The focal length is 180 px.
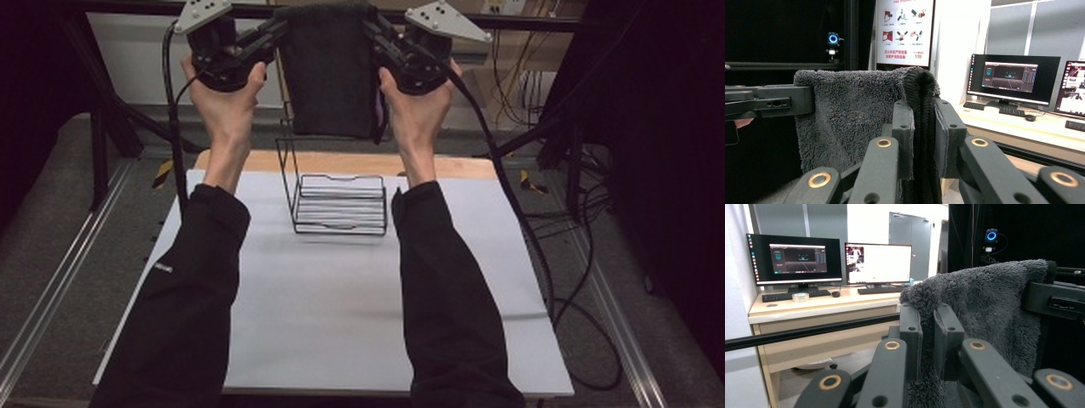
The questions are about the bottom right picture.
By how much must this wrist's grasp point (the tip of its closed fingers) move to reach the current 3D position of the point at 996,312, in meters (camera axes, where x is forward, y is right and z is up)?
(0.037, 0.064, 0.001)

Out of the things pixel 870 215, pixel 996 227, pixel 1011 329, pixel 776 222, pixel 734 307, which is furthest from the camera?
pixel 870 215

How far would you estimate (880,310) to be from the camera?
4.568ft

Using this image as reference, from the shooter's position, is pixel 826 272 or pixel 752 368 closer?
pixel 752 368

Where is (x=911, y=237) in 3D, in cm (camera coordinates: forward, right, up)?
(464.6, 17.8, 172.2)

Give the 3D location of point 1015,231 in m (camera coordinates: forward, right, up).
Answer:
(1.181, 0.722, 0.480)

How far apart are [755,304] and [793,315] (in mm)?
276

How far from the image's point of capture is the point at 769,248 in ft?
4.261

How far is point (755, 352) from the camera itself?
3.448 ft

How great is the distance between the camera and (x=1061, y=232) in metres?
0.983

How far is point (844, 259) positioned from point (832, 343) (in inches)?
28.24

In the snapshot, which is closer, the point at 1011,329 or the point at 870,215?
the point at 1011,329

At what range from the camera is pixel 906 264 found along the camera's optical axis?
1765 mm

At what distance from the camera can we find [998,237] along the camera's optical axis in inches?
50.67

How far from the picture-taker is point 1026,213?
43.71 inches

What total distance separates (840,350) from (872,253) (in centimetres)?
84.4

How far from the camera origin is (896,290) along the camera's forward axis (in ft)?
5.345

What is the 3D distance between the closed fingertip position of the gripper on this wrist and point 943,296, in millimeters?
18

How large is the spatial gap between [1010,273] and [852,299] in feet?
4.211

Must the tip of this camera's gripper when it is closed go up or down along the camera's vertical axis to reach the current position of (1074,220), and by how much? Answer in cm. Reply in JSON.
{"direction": "up", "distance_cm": 44.0}

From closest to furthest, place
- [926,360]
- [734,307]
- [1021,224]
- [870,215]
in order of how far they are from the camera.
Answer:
[926,360] < [734,307] < [1021,224] < [870,215]

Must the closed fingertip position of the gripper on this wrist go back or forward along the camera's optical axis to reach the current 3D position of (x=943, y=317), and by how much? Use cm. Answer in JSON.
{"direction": "back", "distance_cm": 2.3}

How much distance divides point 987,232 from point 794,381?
1.908 meters

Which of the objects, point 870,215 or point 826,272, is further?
point 870,215

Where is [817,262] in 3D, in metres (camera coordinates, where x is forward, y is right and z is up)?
(1.456, -0.694, 0.346)

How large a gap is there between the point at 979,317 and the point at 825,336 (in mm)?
1302

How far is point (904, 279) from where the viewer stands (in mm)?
1808
